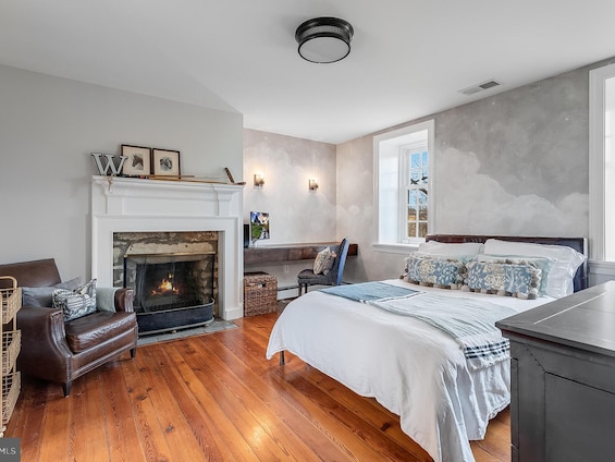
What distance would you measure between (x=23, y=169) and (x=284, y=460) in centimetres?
317

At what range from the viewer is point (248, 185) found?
4733 mm

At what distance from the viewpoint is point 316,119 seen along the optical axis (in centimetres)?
433

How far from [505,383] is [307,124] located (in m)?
3.70

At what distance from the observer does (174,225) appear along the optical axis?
3.59 meters

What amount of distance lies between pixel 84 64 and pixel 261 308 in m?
3.12

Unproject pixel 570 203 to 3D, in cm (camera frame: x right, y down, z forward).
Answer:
(236, -25, 308)

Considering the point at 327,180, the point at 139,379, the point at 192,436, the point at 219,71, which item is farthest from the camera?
the point at 327,180

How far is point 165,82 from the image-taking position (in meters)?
3.16

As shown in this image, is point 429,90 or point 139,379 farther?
point 429,90

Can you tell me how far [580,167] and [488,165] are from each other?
80 cm

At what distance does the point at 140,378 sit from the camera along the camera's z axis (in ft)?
8.12

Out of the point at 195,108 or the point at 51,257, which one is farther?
the point at 195,108

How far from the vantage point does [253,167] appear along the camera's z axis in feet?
15.7

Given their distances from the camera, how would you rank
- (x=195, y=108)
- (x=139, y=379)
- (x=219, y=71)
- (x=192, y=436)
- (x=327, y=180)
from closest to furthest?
(x=192, y=436), (x=139, y=379), (x=219, y=71), (x=195, y=108), (x=327, y=180)

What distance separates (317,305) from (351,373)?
552mm

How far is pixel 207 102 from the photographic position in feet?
12.2

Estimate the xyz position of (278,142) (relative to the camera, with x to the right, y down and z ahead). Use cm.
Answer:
(-45, -135, 502)

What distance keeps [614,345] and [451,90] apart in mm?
3253

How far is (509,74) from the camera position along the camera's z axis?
10.2 feet

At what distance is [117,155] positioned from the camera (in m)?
3.29

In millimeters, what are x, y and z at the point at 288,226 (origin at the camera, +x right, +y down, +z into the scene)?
(-296, -77, 5148)

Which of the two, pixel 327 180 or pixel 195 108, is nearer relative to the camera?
pixel 195 108
